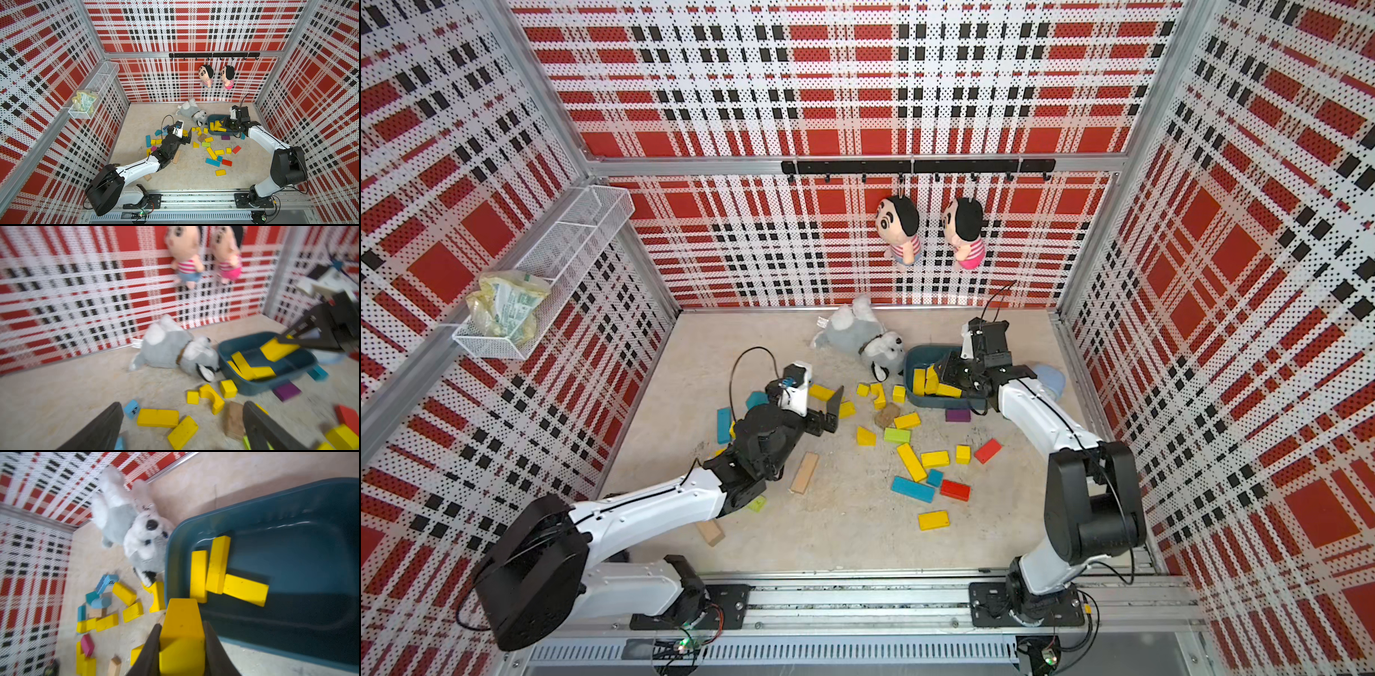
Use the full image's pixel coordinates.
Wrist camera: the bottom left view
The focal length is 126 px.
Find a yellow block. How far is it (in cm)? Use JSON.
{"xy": [180, 612], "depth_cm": 9.4}
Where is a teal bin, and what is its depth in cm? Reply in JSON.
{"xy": [252, 502], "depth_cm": 15.7}
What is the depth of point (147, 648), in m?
0.07
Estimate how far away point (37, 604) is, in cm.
56.0
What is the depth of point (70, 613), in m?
0.53
